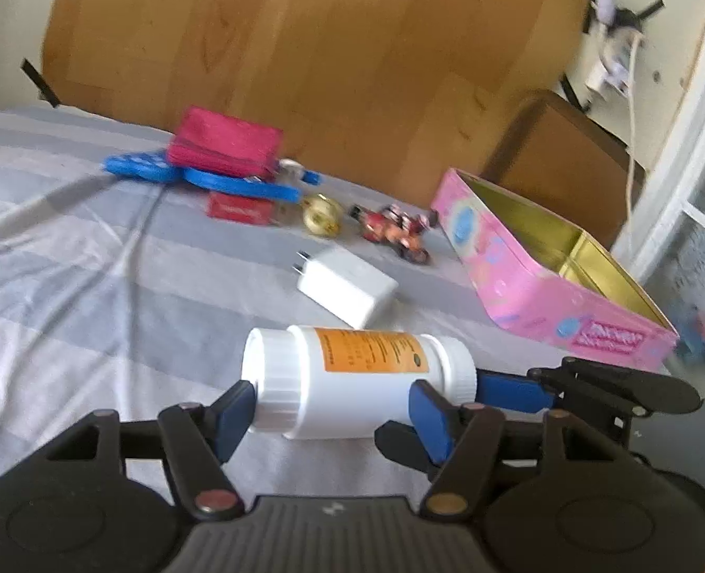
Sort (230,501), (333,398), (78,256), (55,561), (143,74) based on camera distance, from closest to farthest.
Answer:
(55,561), (230,501), (333,398), (78,256), (143,74)

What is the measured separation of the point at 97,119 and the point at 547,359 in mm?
594

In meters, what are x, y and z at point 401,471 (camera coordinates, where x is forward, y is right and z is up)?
(0.172, 0.025, -0.088)

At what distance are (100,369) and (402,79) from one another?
0.47m

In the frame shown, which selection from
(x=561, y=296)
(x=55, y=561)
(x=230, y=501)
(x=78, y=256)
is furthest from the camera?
(x=561, y=296)

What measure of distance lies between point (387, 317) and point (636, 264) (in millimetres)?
647

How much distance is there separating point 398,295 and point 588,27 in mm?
525

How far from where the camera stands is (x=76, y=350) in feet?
0.50

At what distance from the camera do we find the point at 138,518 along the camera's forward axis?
0.05m

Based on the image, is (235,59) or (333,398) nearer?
(333,398)

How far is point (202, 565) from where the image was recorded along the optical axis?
0.136ft

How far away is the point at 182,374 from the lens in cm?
17.0

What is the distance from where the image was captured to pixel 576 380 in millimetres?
173

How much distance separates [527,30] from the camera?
41.1 centimetres

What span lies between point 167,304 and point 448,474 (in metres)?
0.18

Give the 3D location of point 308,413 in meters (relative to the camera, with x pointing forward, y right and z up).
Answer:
(0.136, -0.016, -0.046)

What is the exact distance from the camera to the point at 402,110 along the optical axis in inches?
18.95

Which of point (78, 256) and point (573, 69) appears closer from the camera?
point (78, 256)

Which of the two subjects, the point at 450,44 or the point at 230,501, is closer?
the point at 230,501

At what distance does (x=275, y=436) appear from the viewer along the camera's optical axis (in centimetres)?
16.3

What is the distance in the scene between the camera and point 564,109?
48.3 centimetres

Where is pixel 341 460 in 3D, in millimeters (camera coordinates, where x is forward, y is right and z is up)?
(166, -5, -79)

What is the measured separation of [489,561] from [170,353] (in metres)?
0.17
